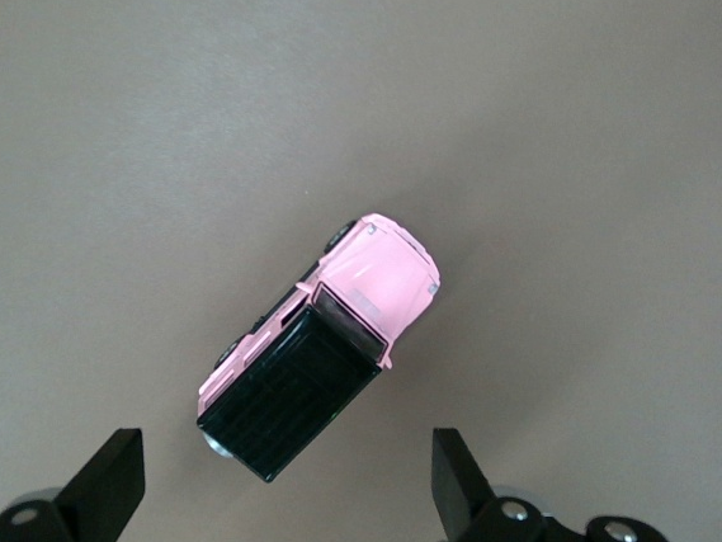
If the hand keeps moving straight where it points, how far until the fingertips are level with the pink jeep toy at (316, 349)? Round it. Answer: About 4cm.
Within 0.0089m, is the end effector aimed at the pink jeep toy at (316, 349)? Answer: no
